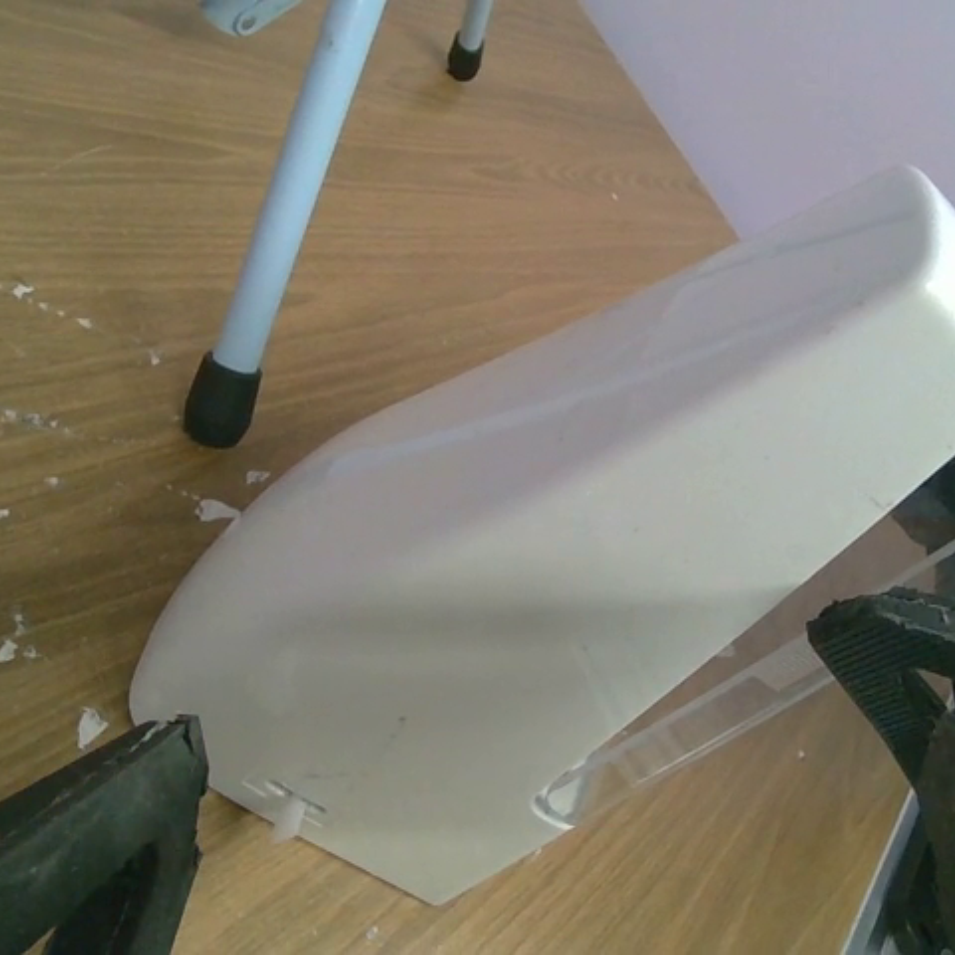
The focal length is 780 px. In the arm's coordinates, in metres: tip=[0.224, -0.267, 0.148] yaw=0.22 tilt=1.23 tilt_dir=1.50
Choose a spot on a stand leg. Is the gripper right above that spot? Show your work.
Stand leg: at (227, 379)
Going straight down, the gripper lands at: (186, 928)
Error right in the picture ≈ -0.036 m (as if seen from straight overhead; perspective puts the point's pixel right of the landing spot)
Error up in the picture ≈ 0.135 m
Picture right, in the arm's axes = (cos(yaw), sin(yaw)) = (cos(0.22), sin(0.22)) = (0.976, 0.218)
Picture up, in the arm's axes = (-sin(yaw), cos(yaw)) = (-0.218, 0.976)
Move = error right · picture right + error up · picture up = -0.036 · (0.976, 0.218) + 0.135 · (-0.218, 0.976) = (-0.065, 0.124) m
Target = tip + move = (0.224, -0.267) + (-0.065, 0.124) = (0.159, -0.143) m
Distance to move = √((-0.065)² + 0.124²) = 0.140 m
Lined up (within 0.02 m)? 0.140 ≥ 0.02, so no
